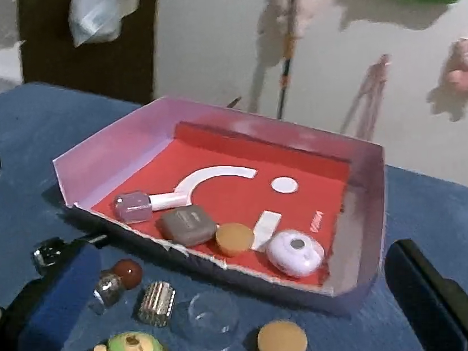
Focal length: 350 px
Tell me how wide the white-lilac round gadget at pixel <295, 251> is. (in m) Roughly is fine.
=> 0.05 m
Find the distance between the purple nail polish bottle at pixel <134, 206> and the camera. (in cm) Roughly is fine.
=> 34 cm
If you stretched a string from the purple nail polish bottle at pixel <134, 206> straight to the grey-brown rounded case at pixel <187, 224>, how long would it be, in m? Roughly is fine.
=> 0.06 m
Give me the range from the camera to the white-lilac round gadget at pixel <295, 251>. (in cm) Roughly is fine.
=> 30 cm
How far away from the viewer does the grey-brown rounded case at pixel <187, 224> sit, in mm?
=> 329 mm
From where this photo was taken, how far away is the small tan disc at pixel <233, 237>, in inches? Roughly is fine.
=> 13 in
